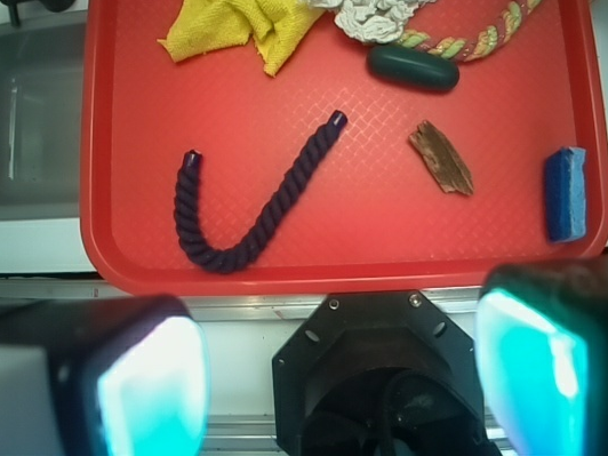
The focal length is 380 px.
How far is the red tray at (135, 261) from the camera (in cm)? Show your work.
True span ≈ 40.4 cm
Edges: (82, 111), (601, 96)
Apparent span = sqrt((601 - 82)^2 + (111 - 96)^2) = 519 px
Distance = focal length * true span / apparent span = 380 * 40.4 / 519 = 29.6 cm
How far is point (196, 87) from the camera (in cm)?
29.8
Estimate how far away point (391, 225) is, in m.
0.287
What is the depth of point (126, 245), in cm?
28.5
